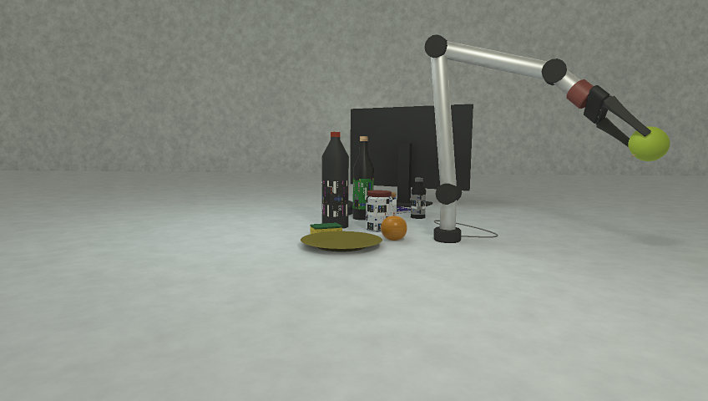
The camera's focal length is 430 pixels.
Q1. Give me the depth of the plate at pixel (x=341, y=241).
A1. Approximately 1.20 metres.

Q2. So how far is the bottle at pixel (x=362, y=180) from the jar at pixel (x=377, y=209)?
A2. Approximately 0.24 metres.

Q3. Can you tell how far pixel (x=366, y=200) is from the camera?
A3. Approximately 1.35 metres.

